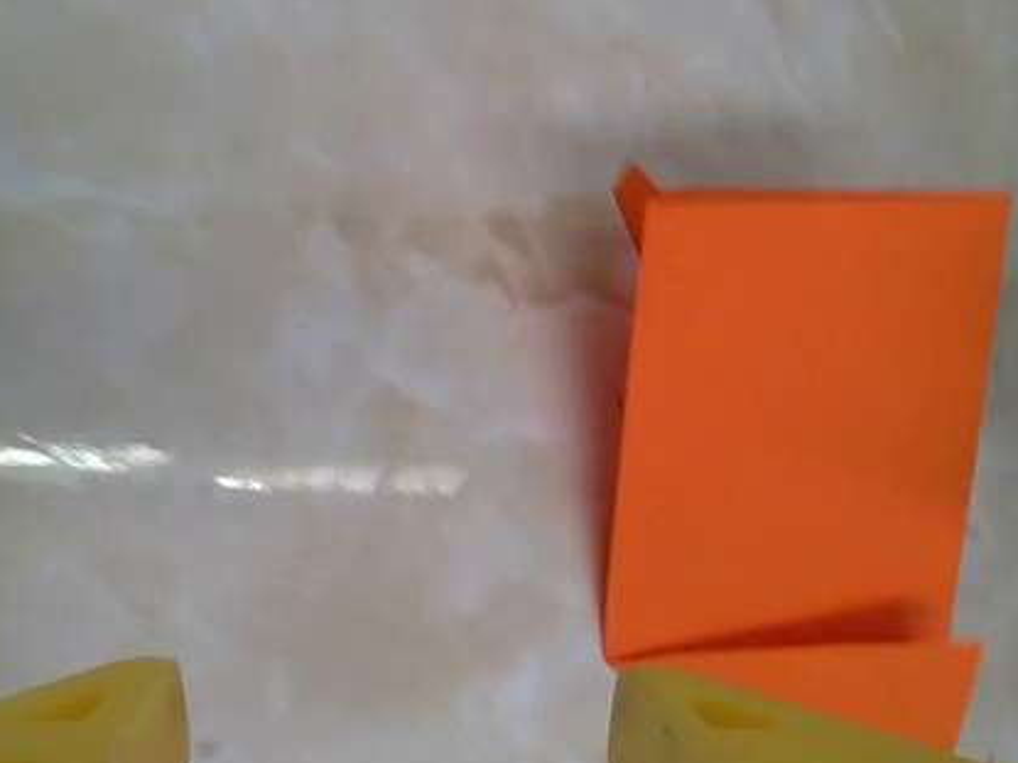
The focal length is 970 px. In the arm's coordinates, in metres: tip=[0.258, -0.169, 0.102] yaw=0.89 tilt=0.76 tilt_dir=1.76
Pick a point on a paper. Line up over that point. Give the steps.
Paper: at (803, 423)
Going straight down, the gripper lands at: (137, 593)
Gap right in the picture ≈ 0.133 m
Gap up in the picture ≈ 0.032 m
Picture right, in the arm's axes = (cos(yaw), sin(yaw)) = (cos(0.89), sin(0.89)) = (0.629, 0.777)
Picture up, in the arm's axes = (-sin(yaw), cos(yaw)) = (-0.777, 0.629)
Move = gap right * picture right + gap up * picture up = 0.133 * (0.629, 0.777) + 0.032 * (-0.777, 0.629) = (0.059, 0.123) m
Target = tip + move = (0.258, -0.169) + (0.059, 0.123) = (0.317, -0.046) m
Distance to move = sqrt(0.059^2 + 0.123^2) = 0.136 m
Already lined up (within 0.02 m)? 0.136 >= 0.02, so no
